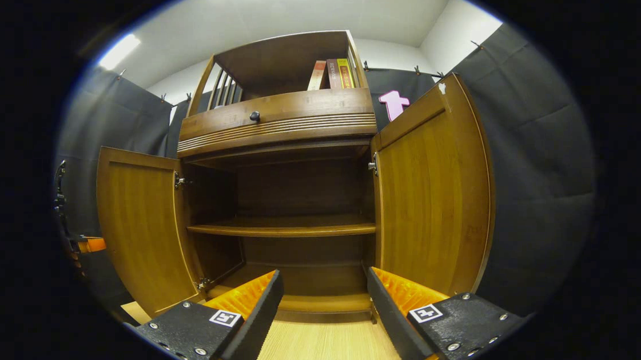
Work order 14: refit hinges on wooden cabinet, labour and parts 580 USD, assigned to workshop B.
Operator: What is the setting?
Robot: It is an indoor space with dark curtains hung around a wooden cabinet.
Operator: camera distance: pixel (x=401, y=141) less than the brown wooden shoe cabinet near (x=276, y=122)? Write 1 for yes and 0 for no.
Robot: 1
Operator: How much distance separates the camera from pixel (x=342, y=239)? In millimeters, please.
Robot: 824
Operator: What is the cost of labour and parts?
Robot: 580 USD
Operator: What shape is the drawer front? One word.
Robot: Rectangular
Operator: Is pixel (x=212, y=164) or is pixel (x=268, y=127) the farther one from the camera?
Robot: pixel (x=212, y=164)
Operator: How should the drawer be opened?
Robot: Pull its knob gently
